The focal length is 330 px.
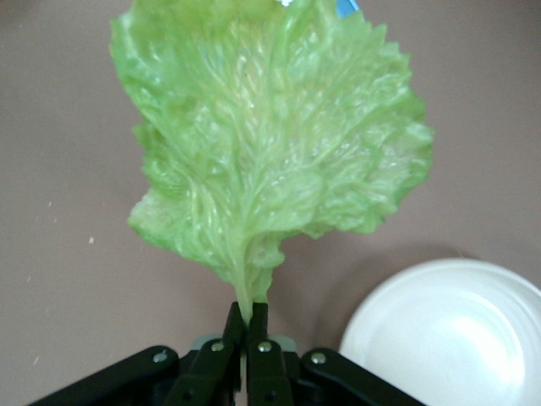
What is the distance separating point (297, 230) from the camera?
0.465 ft

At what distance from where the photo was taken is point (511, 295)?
285 millimetres

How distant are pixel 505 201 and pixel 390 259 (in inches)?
4.58

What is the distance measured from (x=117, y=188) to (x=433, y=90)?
0.313 m

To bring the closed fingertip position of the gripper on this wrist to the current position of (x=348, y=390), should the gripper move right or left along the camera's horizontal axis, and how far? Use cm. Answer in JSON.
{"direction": "right", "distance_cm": 3.3}

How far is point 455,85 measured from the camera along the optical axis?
0.299 m

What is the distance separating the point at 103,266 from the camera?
1.047 ft

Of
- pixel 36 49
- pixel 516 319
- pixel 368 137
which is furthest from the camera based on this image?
pixel 36 49

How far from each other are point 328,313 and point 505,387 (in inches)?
6.67

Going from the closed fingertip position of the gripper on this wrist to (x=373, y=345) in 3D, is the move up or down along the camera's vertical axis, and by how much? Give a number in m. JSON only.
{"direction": "down", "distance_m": 0.069}

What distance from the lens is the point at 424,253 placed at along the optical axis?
299mm

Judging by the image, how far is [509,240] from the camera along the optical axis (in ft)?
0.970

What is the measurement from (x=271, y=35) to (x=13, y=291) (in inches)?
14.06

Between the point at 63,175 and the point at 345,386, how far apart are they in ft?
1.084

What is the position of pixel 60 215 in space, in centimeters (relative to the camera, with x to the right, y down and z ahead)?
(-21.0, 1.1, 32.1)

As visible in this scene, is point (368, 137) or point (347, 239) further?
point (347, 239)

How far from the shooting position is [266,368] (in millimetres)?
105

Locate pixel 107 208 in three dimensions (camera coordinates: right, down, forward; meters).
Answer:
(-0.161, 0.004, 0.319)

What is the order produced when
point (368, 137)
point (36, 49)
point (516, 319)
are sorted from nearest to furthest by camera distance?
1. point (368, 137)
2. point (516, 319)
3. point (36, 49)

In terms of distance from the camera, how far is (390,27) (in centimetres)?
30.2

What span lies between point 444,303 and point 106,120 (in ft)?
1.184

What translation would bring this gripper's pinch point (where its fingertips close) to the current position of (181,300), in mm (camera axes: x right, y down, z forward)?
(-77, 33, 151)

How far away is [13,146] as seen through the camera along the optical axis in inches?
12.72

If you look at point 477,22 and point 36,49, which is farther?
point 36,49

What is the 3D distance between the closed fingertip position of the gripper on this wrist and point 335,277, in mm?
154

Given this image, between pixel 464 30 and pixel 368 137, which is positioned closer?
pixel 368 137

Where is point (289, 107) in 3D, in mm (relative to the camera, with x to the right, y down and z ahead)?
(7, -40, 137)
